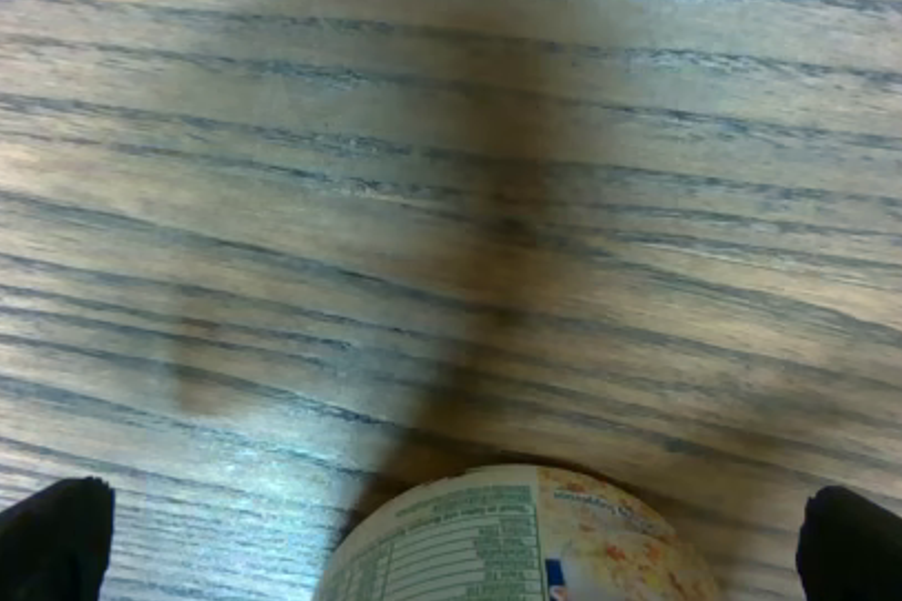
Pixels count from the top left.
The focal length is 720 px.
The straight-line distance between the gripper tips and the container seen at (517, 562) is 1.0 cm.
